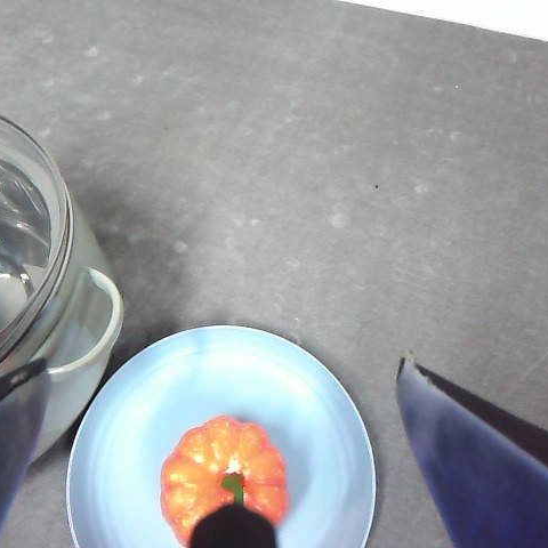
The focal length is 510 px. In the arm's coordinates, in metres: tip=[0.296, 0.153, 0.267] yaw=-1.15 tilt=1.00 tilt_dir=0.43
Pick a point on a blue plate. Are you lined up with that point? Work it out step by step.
Blue plate: at (201, 373)
Spot straight below the gripper: (222, 513)
Gap right in the picture ~ -0.017 m
Gap up in the picture ~ 0.108 m
Picture right, in the arm's axes = (cos(yaw), sin(yaw)) = (cos(-1.15), sin(-1.15)) = (0.408, -0.913)
Picture up, in the arm's axes = (-sin(yaw), cos(yaw)) = (0.913, 0.408)
Move = gap right * picture right + gap up * picture up = -0.017 * (0.408, -0.913) + 0.108 * (0.913, 0.408) = (0.092, 0.060) m
Target = tip + move = (0.296, 0.153) + (0.092, 0.060) = (0.388, 0.213) m
Distance to move = sqrt(0.092**2 + 0.060**2) = 0.110 m
Lined up (within 0.02 m)? 0.110 >= 0.02, so no
